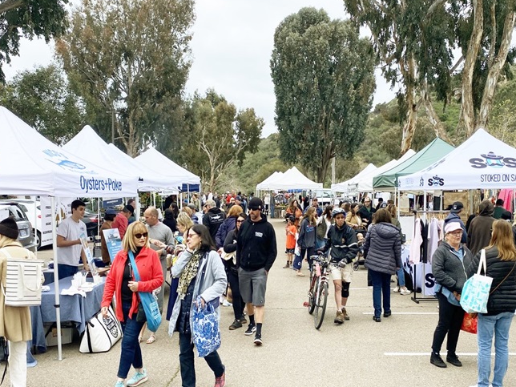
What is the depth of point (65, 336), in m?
5.773
